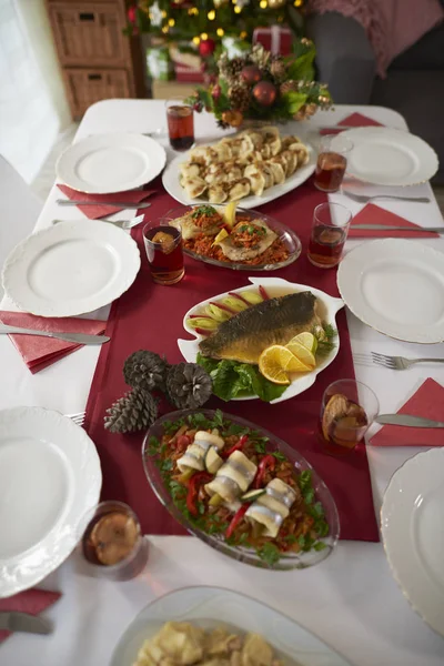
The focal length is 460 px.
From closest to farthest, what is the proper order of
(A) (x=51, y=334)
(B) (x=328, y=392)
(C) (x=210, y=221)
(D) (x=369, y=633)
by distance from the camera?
(D) (x=369, y=633) → (B) (x=328, y=392) → (A) (x=51, y=334) → (C) (x=210, y=221)

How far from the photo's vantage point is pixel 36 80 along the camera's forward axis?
317 centimetres

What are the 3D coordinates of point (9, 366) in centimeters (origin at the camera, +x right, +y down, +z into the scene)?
(-49, 8, 105)

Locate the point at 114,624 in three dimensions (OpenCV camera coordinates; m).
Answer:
(-0.17, 0.46, 0.72)

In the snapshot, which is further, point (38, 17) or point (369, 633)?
point (38, 17)

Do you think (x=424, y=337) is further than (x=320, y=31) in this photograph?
No

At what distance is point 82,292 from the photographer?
119cm

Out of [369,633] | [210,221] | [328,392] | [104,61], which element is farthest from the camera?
[104,61]

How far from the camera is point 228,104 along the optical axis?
1.66 metres

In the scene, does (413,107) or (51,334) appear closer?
(51,334)

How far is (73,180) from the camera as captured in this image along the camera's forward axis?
59.6 inches

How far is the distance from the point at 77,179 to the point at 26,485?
1.05 meters

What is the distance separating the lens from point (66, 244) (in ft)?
4.30

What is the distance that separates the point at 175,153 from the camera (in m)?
1.67

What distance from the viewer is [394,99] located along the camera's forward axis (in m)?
2.73

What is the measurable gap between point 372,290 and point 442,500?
0.56 meters

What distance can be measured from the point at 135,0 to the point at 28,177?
1.37 m

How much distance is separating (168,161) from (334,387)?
43.0 inches

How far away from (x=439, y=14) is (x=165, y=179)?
2514 mm

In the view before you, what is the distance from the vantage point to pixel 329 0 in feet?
9.32

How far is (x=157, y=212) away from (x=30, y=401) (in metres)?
0.73

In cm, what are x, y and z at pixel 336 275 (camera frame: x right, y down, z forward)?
(31, -15, 122)

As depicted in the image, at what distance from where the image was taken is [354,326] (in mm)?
1147
